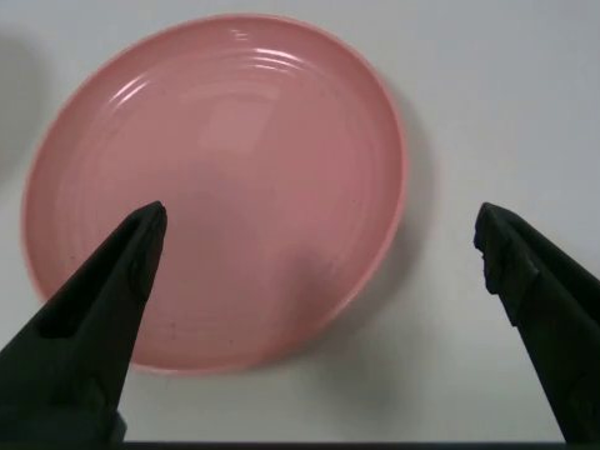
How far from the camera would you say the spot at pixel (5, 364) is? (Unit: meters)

0.07 m

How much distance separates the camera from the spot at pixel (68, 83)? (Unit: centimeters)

24 cm

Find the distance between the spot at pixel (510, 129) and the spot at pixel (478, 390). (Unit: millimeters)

112 mm

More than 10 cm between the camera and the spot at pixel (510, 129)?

yes

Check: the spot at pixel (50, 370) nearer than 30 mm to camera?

no

